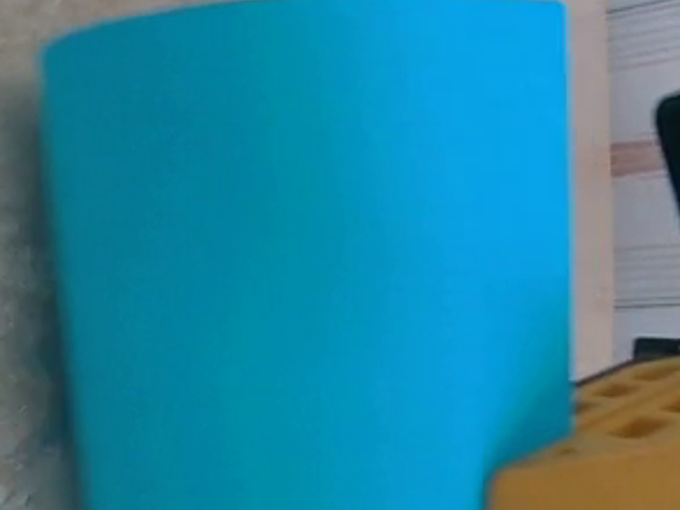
Which sits in front relative to the camera, point (10, 265) or point (135, 427)? Point (135, 427).
Figure out the depth difference between point (674, 10) and the closer point (321, 369) 23.1 inches.
Find the difference in distance from the camera, point (47, 325) versus point (342, 82). 2.5 inches.
How far from point (135, 427) is point (10, 265)? 2.5 inches.
